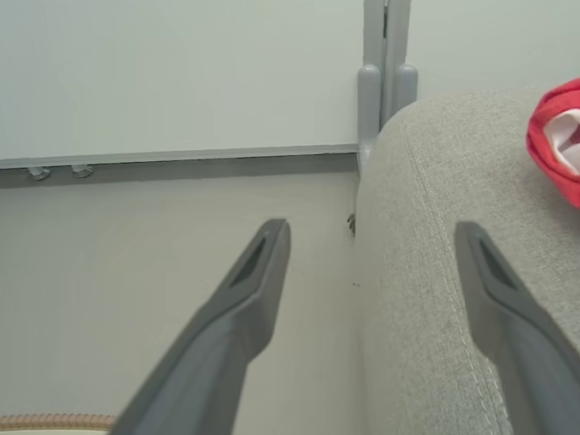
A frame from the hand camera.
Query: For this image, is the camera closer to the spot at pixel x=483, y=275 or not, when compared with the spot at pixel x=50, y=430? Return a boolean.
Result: true
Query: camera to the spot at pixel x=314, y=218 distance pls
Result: 76.1 cm
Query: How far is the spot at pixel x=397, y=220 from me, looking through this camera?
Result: 30.6 cm
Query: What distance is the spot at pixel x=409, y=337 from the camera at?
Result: 24.2 cm
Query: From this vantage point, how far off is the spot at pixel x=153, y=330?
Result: 63.0 cm
